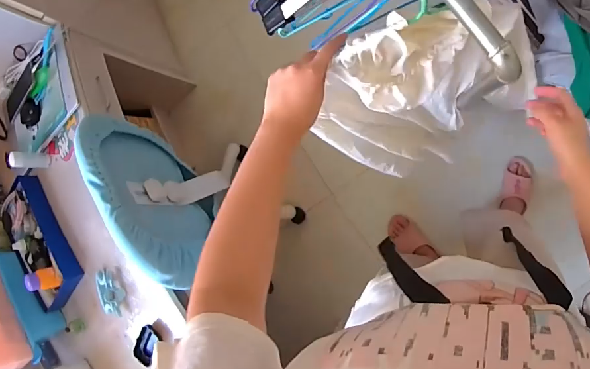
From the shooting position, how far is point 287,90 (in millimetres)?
485

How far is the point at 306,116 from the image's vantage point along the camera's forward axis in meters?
0.492

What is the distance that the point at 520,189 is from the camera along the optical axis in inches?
44.87

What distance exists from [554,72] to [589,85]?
107 millimetres

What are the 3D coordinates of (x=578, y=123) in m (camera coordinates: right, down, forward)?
(0.318, -0.062, 0.376)

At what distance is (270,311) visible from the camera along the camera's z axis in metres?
1.520

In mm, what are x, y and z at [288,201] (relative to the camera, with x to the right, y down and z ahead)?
(-22, 53, 1327)

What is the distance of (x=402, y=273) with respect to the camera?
52.4 centimetres

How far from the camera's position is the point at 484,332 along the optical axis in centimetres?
26.7

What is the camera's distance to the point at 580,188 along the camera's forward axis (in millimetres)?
359

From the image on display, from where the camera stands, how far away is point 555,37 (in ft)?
2.388

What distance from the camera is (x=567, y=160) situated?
374 millimetres

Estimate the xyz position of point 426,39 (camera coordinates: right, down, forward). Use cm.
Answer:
(17.2, -19.4, 50.0)
